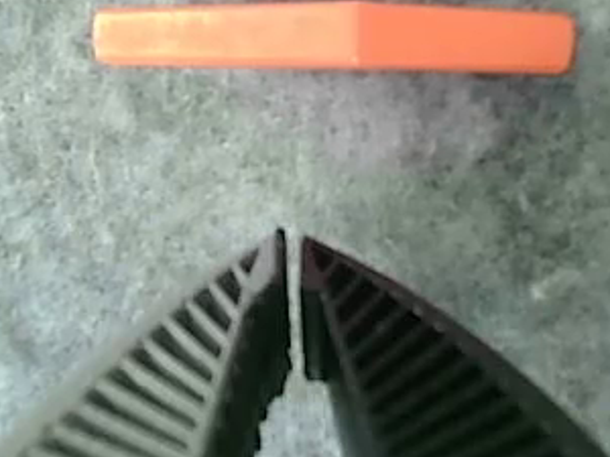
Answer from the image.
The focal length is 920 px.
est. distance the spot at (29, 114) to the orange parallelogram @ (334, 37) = 9 cm
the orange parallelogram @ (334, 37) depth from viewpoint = 13 cm
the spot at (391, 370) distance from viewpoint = 11 cm
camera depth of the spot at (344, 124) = 17 cm
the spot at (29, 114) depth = 20 cm
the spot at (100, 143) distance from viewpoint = 20 cm
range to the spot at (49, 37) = 20 cm
